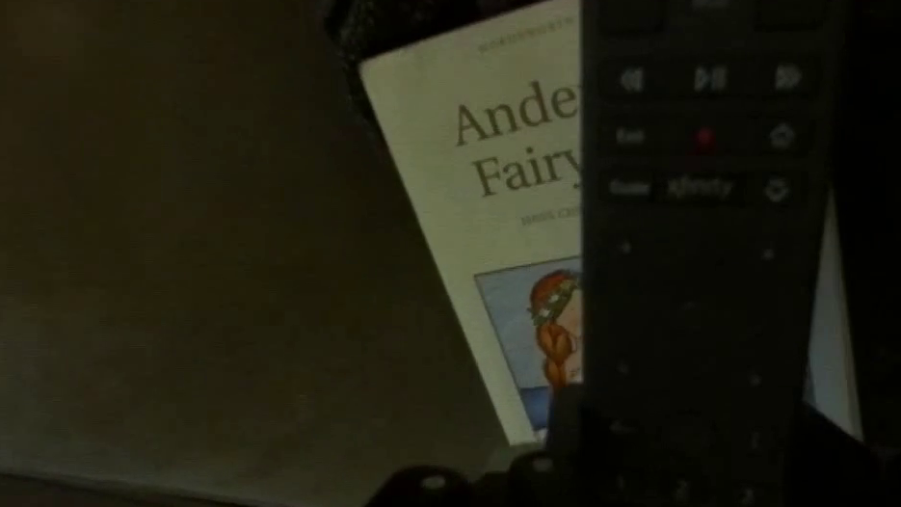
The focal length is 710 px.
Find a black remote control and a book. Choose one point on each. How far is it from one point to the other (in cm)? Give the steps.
Black remote control: pixel (711, 57), depth ≈ 11.3 cm
Book: pixel (475, 91), depth ≈ 20.4 cm
Offset in the image plane ≈ 5.4 cm
Depth offset = 20.4 - 11.3 = 9.1 cm
Straight-line distance = sqrt(offset in the image plane^2 + depth offset^2) = sqrt(5.4^2 + 9.1^2) = 10.6 cm
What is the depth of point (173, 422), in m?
0.30
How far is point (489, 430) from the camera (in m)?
0.29
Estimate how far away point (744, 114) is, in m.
0.12
